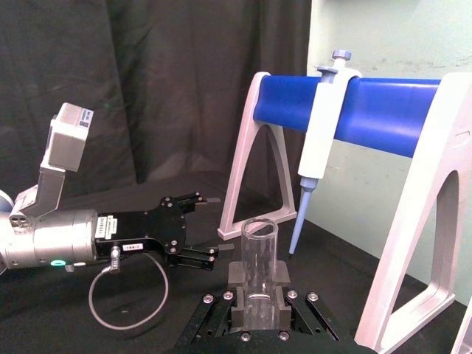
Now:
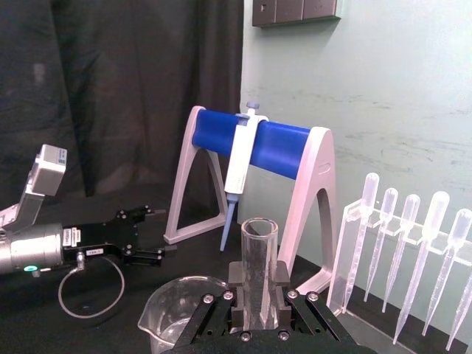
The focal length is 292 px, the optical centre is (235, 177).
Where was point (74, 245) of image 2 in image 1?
[108, 237]
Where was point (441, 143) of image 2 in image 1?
out of view
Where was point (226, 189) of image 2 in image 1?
[300, 172]
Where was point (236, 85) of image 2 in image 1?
[302, 58]
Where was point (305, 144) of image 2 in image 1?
[432, 102]
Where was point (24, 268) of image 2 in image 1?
[51, 262]
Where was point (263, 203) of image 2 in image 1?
[330, 197]
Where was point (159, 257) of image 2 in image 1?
[211, 258]
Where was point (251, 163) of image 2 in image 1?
[336, 137]
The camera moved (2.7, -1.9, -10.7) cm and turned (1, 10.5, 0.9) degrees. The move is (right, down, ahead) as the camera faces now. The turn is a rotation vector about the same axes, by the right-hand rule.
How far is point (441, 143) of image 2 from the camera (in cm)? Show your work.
Match in image 1: out of view, so can't triangulate
Estimated depth ≈ 60.8 cm
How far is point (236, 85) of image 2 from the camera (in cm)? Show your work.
Match in image 1: (302, 58)
Lens distortion: small
With the camera's turn undone = (302, 58) rotated by (-1, -10.5, -0.9) degrees = (245, 66)
Parallax in y = 66 - 85 = -19 px
Pixels from centre = 66 - 177 = -111 px
Depth = (focal length * move down - pixels from centre * move ahead) / parallax = (292 * (-1.9) - (-111) * (-10.7)) / (-19) = (-554.8 - 1187.7) / (-19) = -1742.5 / (-19) = 91.7 cm
